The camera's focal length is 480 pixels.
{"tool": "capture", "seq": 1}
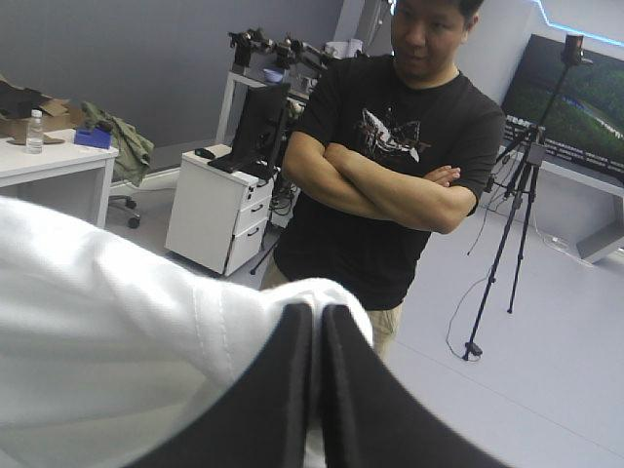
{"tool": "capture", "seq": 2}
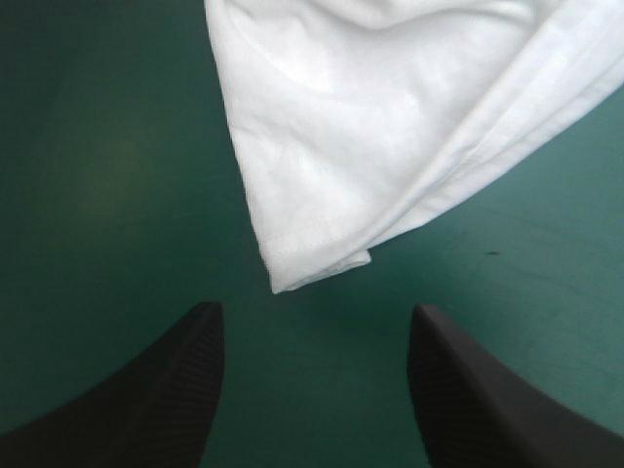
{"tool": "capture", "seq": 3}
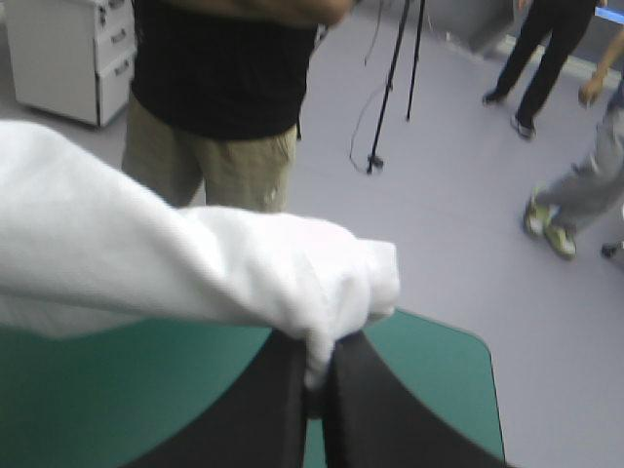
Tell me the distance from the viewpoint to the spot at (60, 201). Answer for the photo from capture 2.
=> 0.22 m.
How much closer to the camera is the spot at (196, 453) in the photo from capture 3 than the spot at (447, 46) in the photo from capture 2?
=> 0.13 m.
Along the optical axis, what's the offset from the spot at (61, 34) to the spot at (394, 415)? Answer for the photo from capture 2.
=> -0.04 m.
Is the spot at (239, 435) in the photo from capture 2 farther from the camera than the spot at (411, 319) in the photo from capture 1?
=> No.
